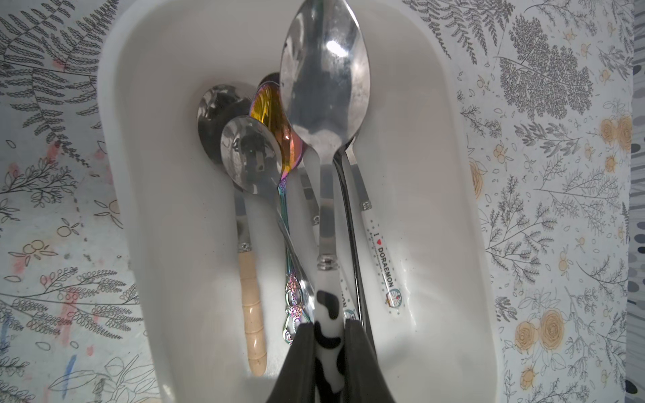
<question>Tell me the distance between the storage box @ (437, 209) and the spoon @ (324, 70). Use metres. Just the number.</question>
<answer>0.109</answer>
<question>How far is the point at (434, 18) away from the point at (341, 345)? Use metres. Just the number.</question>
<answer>0.260</answer>
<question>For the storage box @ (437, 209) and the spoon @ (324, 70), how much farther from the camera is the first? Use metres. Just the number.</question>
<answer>0.045</answer>
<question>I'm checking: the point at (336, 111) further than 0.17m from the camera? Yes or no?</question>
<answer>no</answer>
